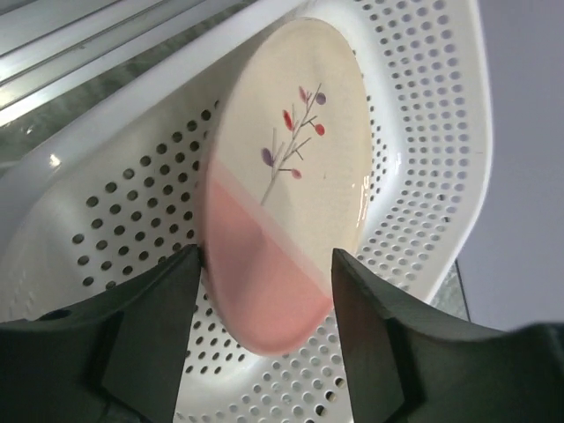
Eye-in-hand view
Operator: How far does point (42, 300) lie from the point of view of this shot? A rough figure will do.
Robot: 7 in
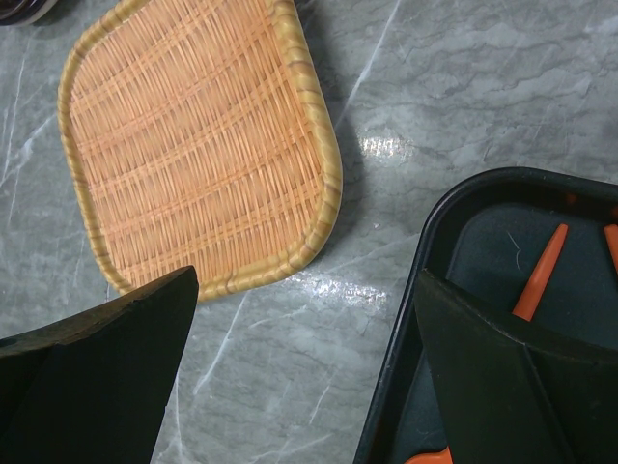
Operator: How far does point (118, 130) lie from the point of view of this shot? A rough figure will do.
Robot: 10 in
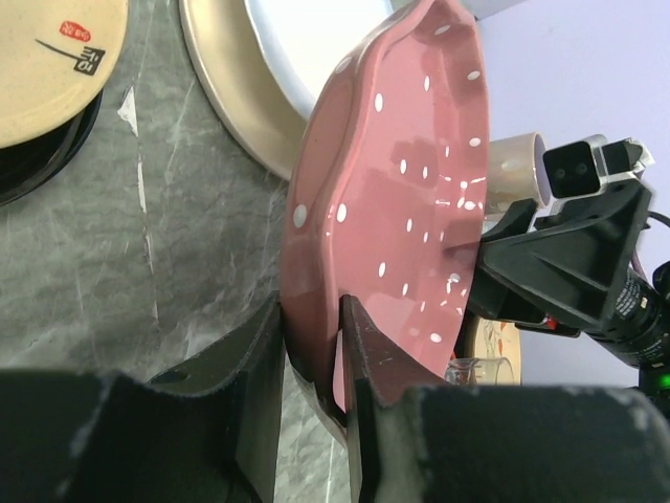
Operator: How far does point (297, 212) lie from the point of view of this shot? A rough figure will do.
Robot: 5 in
